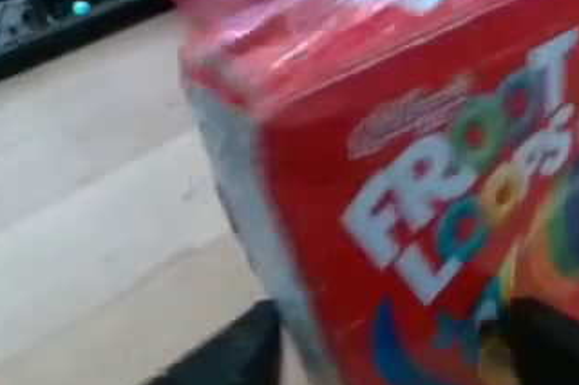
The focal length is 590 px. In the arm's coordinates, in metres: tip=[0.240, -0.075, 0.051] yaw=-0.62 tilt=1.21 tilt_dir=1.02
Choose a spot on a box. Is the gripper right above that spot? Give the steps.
Box: at (446, 230)
Going straight down, the gripper lands at: (395, 319)
Offset right in the picture: about 0.011 m
Offset up in the picture: about -0.002 m
Picture right, in the arm's axes = (cos(yaw), sin(yaw)) = (cos(-0.62), sin(-0.62)) = (0.814, -0.581)
Picture up, in the arm's axes = (-sin(yaw), cos(yaw)) = (0.581, 0.814)
Move = offset right * picture right + offset up * picture up = 0.011 * (0.814, -0.581) + (-0.002) * (0.581, 0.814) = (0.008, -0.008) m
Goal = tip + move = (0.240, -0.075) + (0.008, -0.008) = (0.248, -0.083) m
Distance to move = sqrt(0.008^2 + (-0.008)^2) = 0.011 m
Lined up (within 0.02 m)? 0.011 < 0.02, so yes
